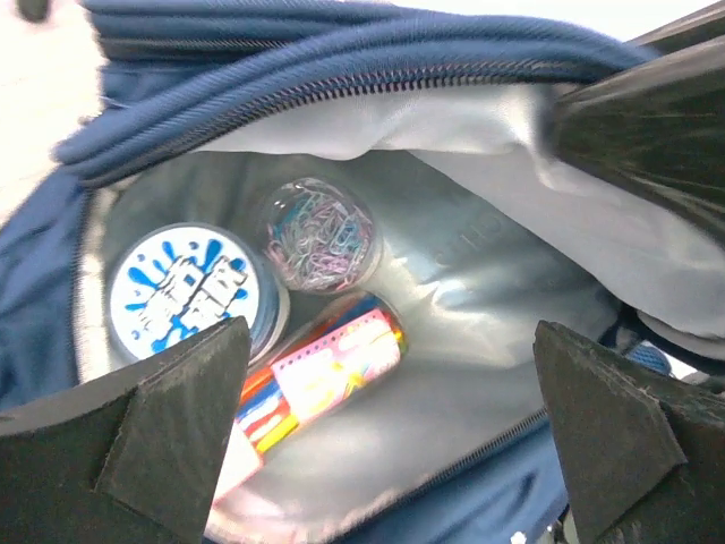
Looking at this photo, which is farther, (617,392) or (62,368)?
(62,368)

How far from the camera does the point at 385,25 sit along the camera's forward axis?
0.089 metres

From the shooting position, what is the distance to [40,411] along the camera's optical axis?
82 millimetres

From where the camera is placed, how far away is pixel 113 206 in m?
0.216

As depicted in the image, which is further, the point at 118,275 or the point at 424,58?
the point at 118,275

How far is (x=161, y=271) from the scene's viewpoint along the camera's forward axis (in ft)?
0.681

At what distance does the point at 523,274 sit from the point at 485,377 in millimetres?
73

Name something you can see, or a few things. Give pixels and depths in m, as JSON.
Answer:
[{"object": "blue-splatter lid", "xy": [186, 288], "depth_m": 0.209}]

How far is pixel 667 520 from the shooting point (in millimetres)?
74

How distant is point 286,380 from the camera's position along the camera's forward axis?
0.234 m

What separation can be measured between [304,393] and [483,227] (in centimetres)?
14.8

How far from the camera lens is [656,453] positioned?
7.8cm

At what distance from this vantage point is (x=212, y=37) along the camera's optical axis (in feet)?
0.403

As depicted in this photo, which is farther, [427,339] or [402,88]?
[427,339]

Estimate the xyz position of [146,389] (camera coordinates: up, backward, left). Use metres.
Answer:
(-0.022, -0.094, 0.040)

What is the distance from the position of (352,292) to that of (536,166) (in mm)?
172

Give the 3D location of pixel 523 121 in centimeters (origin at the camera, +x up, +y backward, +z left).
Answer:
(2.9, -9.2, -3.1)
